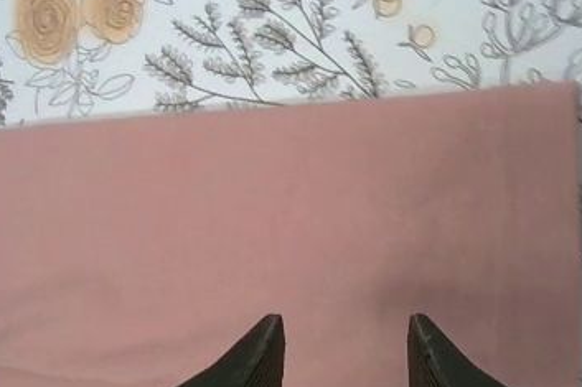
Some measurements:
> How far away from the viewer does the wrinkled pink cloth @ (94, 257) sit? A rough figure will do.
Approximately 11 inches.
> Is the wrinkled pink cloth right of the gripper or left of it?
Left.
